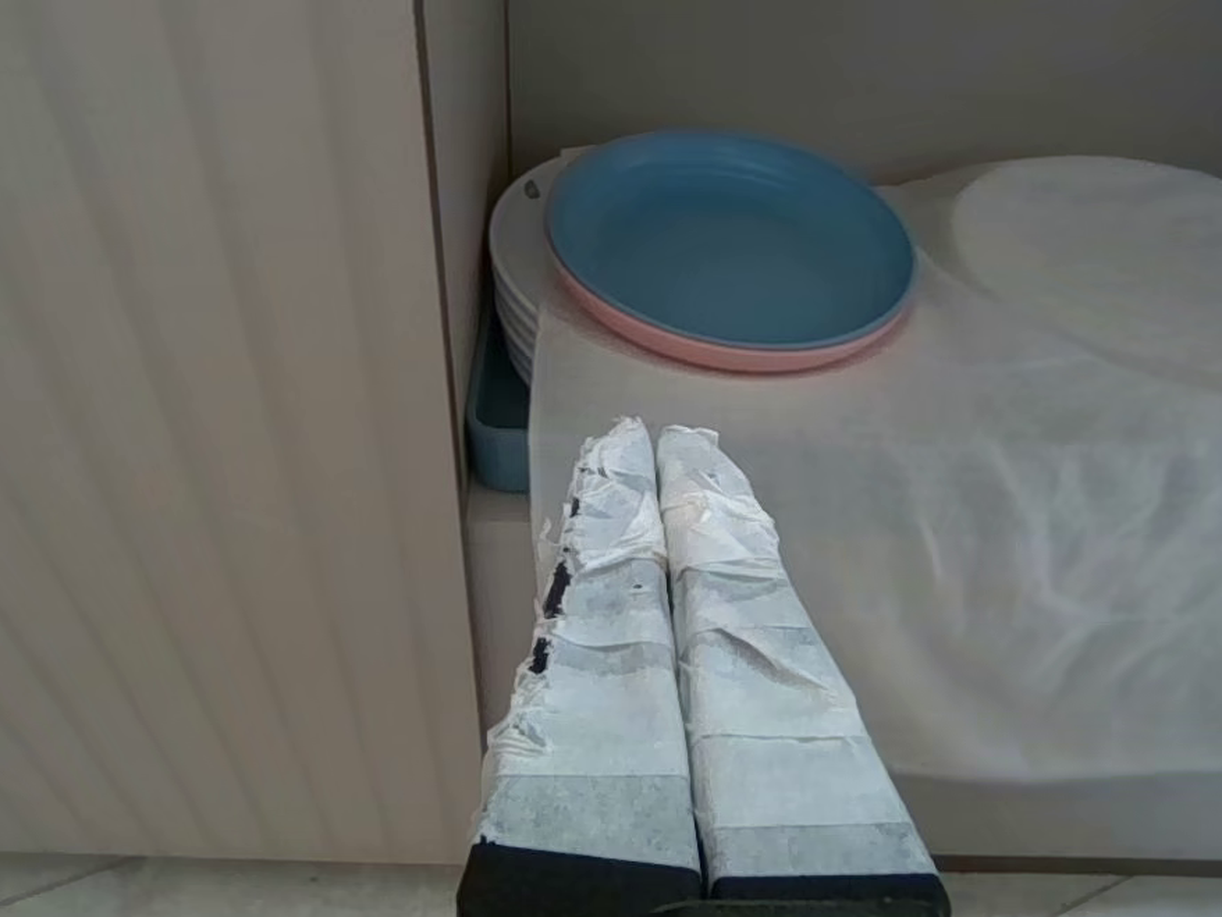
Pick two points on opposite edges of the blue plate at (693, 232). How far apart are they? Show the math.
Physical size ≈ 19.5 cm
Endpoints: (549, 205), (913, 274)
Apparent size = √((913 − 549)² + (274 − 205)²) = 370 px
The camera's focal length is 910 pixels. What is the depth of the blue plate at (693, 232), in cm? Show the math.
Distance from the camera = focal length × physical size / apparent size = 910 × 19.5 / 370 = 48.0 cm
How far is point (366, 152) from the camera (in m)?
0.297
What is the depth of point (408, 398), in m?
0.368
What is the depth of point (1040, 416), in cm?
44.2
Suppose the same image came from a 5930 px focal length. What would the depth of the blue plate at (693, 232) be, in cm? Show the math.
Distance from the camera = focal length × physical size / apparent size = 5930 × 19.5 / 370 = 312.5 cm
